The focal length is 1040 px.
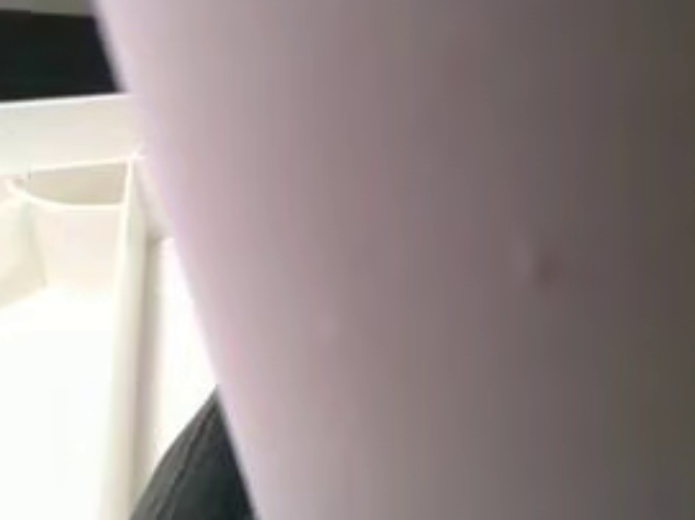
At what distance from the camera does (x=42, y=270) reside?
341mm

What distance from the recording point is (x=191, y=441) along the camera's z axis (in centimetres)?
7.8

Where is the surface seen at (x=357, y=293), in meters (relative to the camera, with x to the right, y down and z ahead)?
(0.001, 0.002, 0.053)

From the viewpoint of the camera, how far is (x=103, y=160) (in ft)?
1.177

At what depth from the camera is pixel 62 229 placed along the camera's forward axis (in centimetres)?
35.4

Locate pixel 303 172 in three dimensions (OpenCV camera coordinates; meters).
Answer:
(-0.002, -0.004, 0.051)

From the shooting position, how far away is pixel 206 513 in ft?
0.228

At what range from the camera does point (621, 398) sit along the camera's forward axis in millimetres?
50

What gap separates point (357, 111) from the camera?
0.157 feet

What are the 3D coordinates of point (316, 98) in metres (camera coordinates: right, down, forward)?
(-0.001, -0.008, 0.049)

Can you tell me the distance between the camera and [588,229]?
4.6 centimetres

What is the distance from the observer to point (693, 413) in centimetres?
5.0

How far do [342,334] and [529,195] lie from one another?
0.014m

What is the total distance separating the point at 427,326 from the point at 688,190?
0.015 meters
